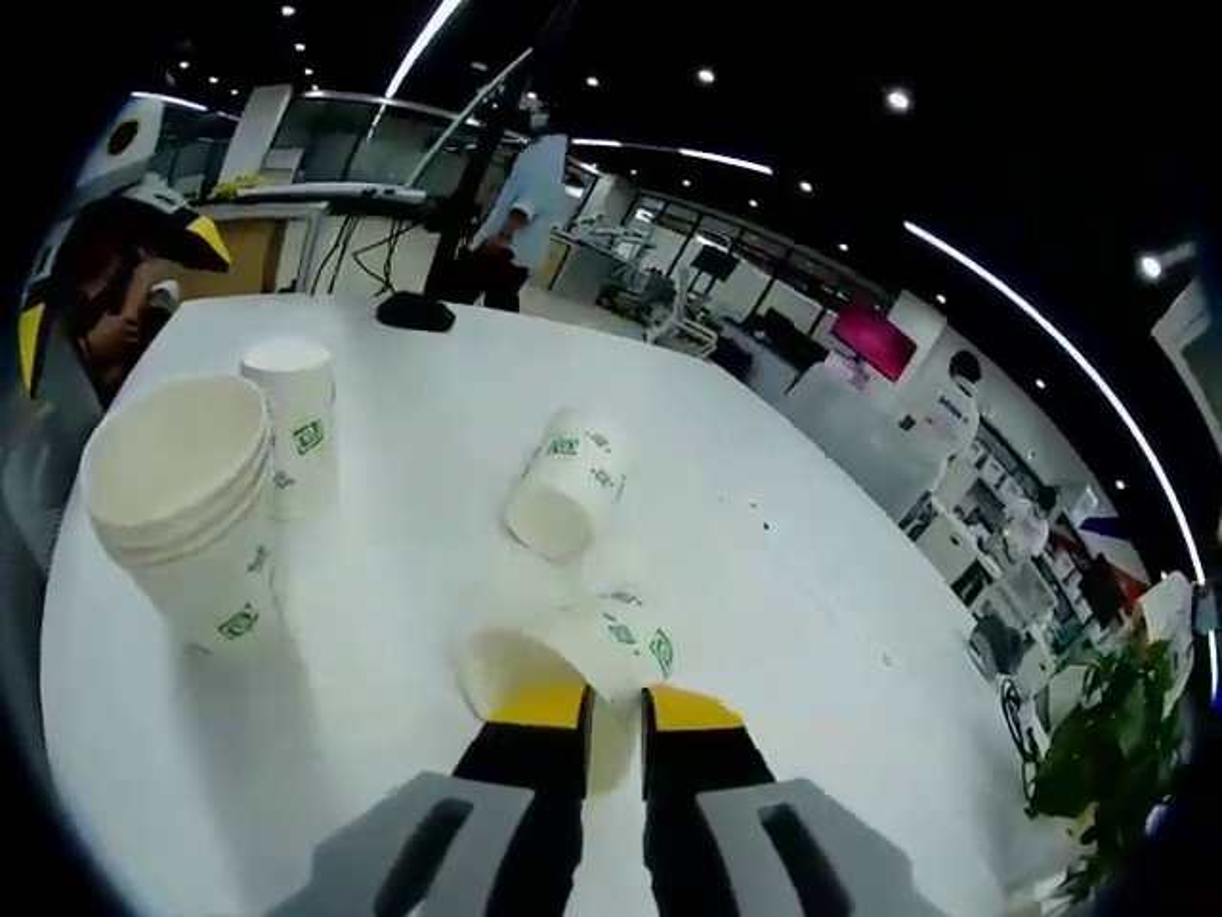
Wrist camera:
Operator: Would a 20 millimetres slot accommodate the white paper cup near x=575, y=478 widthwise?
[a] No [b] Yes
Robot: [a]
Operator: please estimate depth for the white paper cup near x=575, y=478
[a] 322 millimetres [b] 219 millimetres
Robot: [b]
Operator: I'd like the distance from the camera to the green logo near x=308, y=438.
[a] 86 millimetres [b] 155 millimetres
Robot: [b]
